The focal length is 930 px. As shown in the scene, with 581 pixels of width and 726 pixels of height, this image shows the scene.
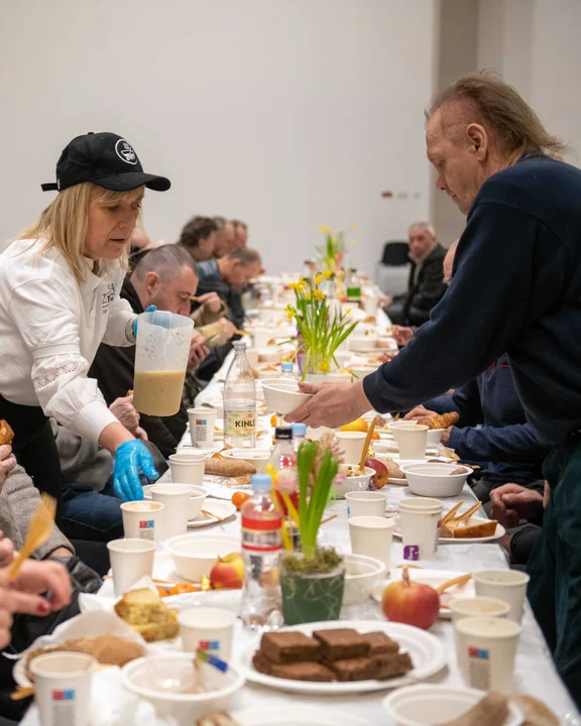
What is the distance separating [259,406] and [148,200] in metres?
7.68

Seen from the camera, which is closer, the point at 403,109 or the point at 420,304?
the point at 420,304

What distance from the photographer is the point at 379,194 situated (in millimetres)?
10656

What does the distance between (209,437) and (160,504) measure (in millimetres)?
876

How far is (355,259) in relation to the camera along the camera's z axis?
35.1 ft

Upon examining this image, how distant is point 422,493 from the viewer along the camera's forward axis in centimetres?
208

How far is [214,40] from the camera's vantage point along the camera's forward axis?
10.3 metres

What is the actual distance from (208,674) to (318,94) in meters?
9.99

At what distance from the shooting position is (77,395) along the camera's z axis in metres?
2.09

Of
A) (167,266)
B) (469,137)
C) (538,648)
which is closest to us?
(538,648)

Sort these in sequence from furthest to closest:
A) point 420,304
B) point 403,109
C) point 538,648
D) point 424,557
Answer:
1. point 403,109
2. point 420,304
3. point 424,557
4. point 538,648

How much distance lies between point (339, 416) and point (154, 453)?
50.4 inches

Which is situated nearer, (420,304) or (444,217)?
(420,304)

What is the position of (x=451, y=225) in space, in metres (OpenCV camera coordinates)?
(2.02, -1.73, 11.64)

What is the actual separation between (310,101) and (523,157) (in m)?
8.92

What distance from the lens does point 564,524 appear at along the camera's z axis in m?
1.70

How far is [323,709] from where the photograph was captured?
1061 mm

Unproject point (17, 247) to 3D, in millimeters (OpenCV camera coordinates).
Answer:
(-682, -289, 2314)

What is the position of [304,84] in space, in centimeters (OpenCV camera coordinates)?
(15, -314, 1043)

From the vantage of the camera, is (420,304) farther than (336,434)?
Yes

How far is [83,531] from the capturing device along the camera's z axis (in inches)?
108

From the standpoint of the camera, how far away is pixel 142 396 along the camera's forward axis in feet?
8.16

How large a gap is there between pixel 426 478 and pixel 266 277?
7582 mm
